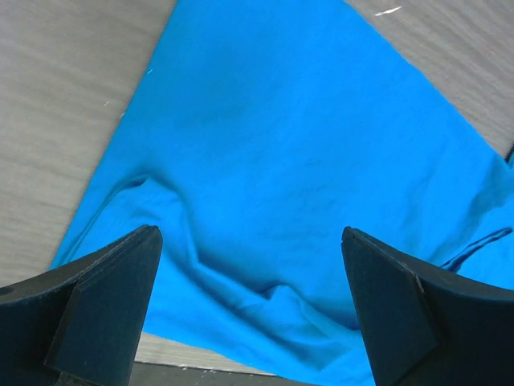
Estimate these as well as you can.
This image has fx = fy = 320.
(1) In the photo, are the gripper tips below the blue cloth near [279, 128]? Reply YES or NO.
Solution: YES
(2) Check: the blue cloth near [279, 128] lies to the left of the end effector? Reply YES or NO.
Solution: NO
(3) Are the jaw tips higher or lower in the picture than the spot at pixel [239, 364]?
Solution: higher
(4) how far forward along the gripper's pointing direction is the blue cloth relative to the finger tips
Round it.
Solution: 5 inches
